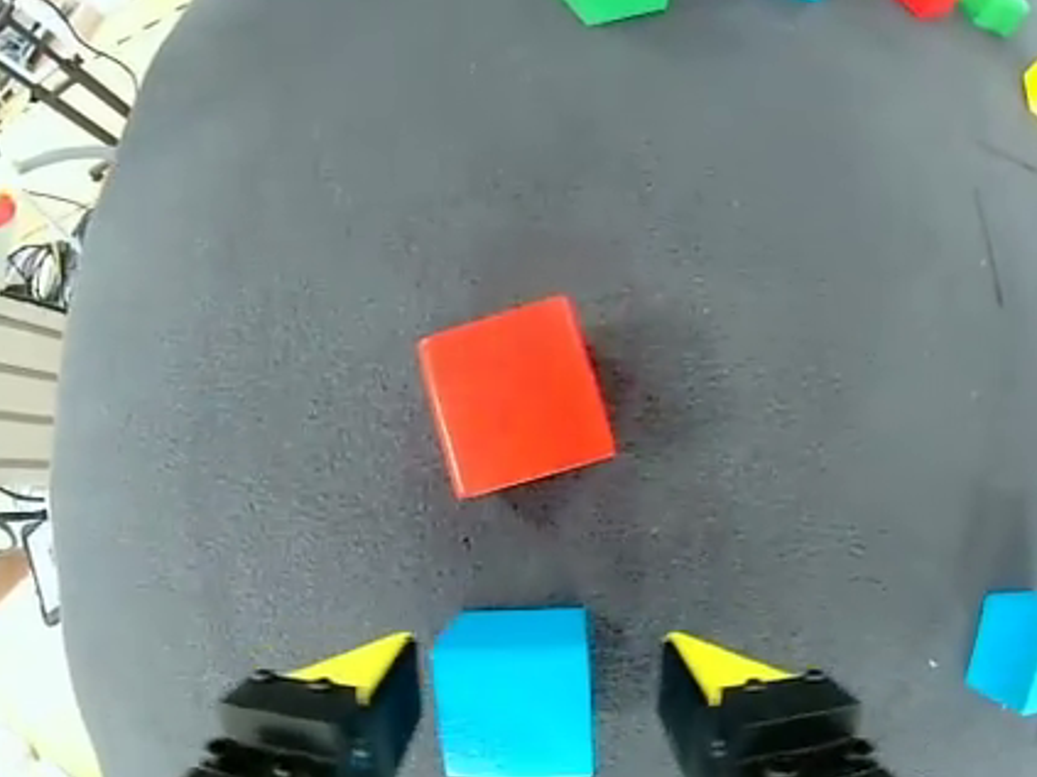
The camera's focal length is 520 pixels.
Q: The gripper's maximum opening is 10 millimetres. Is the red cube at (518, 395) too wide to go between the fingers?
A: Yes.
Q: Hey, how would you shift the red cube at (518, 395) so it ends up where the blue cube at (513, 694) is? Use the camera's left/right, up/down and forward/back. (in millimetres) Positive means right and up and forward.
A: -1, -52, -2
